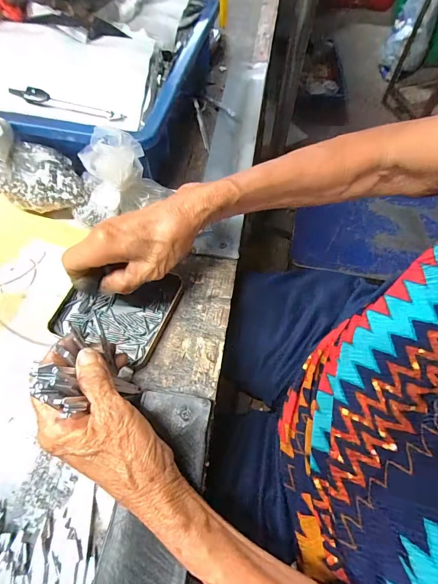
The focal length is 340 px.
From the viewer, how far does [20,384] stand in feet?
0.953

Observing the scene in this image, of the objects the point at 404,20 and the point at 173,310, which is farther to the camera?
the point at 404,20

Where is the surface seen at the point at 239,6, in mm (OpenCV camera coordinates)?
(36, -493, 595)

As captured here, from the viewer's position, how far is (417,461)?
0.211 metres

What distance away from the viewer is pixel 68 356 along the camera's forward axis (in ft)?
0.768

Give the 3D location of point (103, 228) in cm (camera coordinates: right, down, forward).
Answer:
(-8.5, -4.7, 25.0)

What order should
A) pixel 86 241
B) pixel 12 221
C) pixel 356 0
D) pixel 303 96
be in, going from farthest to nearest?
pixel 356 0 → pixel 303 96 → pixel 12 221 → pixel 86 241

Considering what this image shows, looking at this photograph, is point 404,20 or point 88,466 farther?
point 404,20

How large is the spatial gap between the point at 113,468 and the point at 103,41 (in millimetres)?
402

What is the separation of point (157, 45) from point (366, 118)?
1.373 metres

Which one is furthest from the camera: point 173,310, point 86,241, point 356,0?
point 356,0

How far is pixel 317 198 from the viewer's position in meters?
0.318

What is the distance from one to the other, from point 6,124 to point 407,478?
439 millimetres

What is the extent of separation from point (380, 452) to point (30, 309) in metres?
0.323

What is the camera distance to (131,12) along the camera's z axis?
39.7 cm

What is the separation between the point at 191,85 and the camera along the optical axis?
468mm

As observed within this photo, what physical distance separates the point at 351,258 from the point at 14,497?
0.936 metres

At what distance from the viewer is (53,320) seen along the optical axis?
31.3cm

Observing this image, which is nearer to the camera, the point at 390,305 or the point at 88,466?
the point at 88,466

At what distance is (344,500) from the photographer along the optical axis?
0.784ft

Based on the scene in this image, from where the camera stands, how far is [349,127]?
1485 mm

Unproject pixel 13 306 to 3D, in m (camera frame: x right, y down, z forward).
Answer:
(-0.198, 0.014, 0.325)

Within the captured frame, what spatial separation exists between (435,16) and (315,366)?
1.697 m
